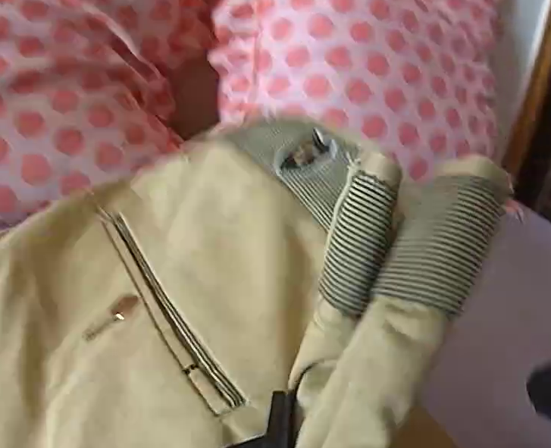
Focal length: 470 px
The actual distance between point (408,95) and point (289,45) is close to 144 millimetres.
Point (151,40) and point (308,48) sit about 170 millimetres from each other.
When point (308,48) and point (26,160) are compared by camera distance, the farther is point (308,48).
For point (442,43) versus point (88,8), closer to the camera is point (88,8).
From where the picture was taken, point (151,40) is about 475 millimetres away.
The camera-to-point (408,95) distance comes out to 498 millimetres.
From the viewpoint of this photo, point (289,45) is 487 millimetres away.
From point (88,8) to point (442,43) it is 411 millimetres.
